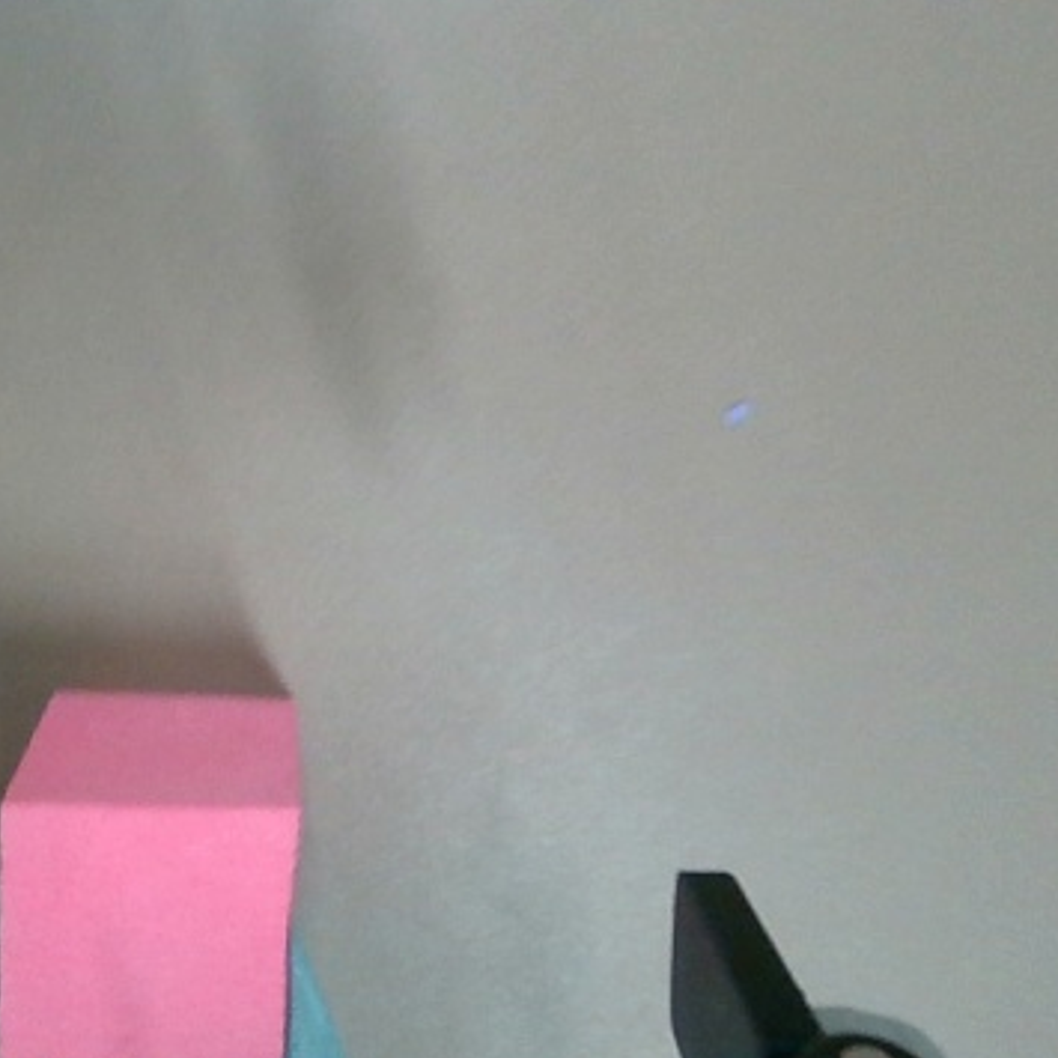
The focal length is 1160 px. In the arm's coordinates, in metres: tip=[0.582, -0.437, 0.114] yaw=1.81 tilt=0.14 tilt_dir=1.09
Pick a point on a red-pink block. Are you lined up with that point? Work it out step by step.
Red-pink block: pixel (150, 806)
Going straight down, the gripper lands at: (314, 656)
Gap right in the image ≈ -0.033 m
Gap up in the image ≈ -0.006 m
Image right, in the arm's axes = (cos(yaw), sin(yaw)) = (cos(1.81), sin(1.81)) = (-0.237, 0.972)
Image up, in the arm's axes = (-sin(yaw), cos(yaw)) = (-0.972, -0.237)
Move = gap right × image right + gap up × image up = -0.033 × (-0.237, 0.972) + (-0.006) × (-0.972, -0.237) = (0.014, -0.031) m
New position = tip + move = (0.582, -0.437) + (0.014, -0.031) = (0.596, -0.468) m
Length of the move = √(0.014² + (-0.031)²) = 0.034 m
Lined up (within 0.02 m)? 0.034 ≥ 0.02, so no
